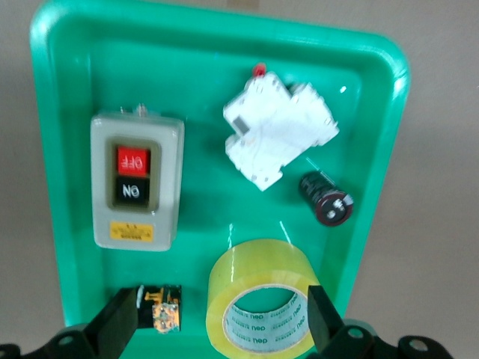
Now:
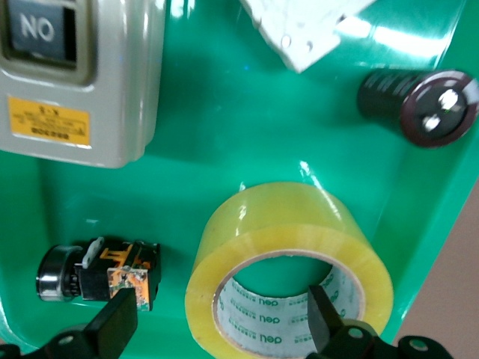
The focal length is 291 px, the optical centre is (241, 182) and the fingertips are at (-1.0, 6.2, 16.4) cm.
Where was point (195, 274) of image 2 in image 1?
[211, 305]
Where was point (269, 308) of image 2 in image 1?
[258, 320]
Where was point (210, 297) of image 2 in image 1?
[221, 318]
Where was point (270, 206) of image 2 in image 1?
[253, 258]
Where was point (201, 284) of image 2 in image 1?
[215, 311]
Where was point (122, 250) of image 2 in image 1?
[157, 292]
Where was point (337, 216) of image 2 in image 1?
[294, 261]
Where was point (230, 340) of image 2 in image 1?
[234, 343]
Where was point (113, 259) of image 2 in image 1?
[153, 299]
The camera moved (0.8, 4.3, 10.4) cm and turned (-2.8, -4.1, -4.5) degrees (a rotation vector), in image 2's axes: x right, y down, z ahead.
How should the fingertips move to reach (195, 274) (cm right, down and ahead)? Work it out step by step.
In image 1: (211, 305)
Lens distortion: small, but there's too little parallax to triangulate reliably
Estimated depth ≈ 14.5 cm
Right of the camera = (x - centre x) × depth / focal length = (195 - 241) × 14.5 / 291 = -2.3 cm
Down from the camera = (y - centre y) × depth / focal length = (274 - 182) × 14.5 / 291 = 4.6 cm
Offset = (right, down, depth) - fingertips = (-2.3, 4.6, 14.5) - (-1.0, 6.2, 16.4) = (-1.3, -1.6, -1.9) cm
Would closing now pinch that exact spot? no
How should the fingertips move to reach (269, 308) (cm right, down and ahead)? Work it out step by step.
In image 1: (258, 320)
Lens distortion: small
With the camera's turn undone = (258, 320) rotated by (2.8, 4.1, 4.5) degrees = (268, 305)
Shift in y = 305 - 308 = -3 px, too small to triangulate
Estimated depth ≈ 20.7 cm
Right of the camera = (x - centre x) × depth / focal length = (269 - 241) × 20.7 / 291 = 2.0 cm
Down from the camera = (y - centre y) × depth / focal length = (308 - 182) × 20.7 / 291 = 9.0 cm
Offset = (right, down, depth) - fingertips = (2.0, 9.0, 20.7) - (-1.0, 6.2, 16.4) = (3.0, 2.8, 4.3) cm
Would closing now pinch that exact spot? no
